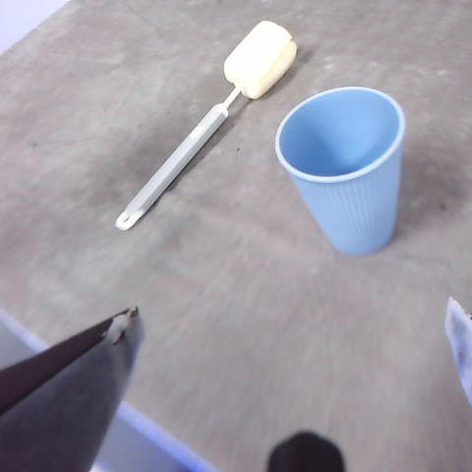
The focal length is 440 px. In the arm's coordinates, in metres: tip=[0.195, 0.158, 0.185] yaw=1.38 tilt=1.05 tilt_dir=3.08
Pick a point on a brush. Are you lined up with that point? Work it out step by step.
Brush: pixel (206, 118)
Where the gripper would land if lowered straight down: (359, 454)
Gap right in the image ≈ -0.131 m
Gap up in the image ≈ 0.323 m
Image right, in the arm's axes = (cos(yaw), sin(yaw)) = (cos(1.38), sin(1.38)) = (0.190, 0.982)
Image up, in the arm's axes = (-sin(yaw), cos(yaw)) = (-0.982, 0.190)
Move = gap right × image right + gap up × image up = -0.131 × (0.190, 0.982) + 0.323 × (-0.982, 0.190) = (-0.342, -0.067) m
Target = tip + move = (0.195, 0.158) + (-0.342, -0.067) = (-0.147, 0.091) m
Distance to move = √((-0.342)² + (-0.067)²) = 0.349 m
Lined up (within 0.02 m)? 0.349 ≥ 0.02, so no
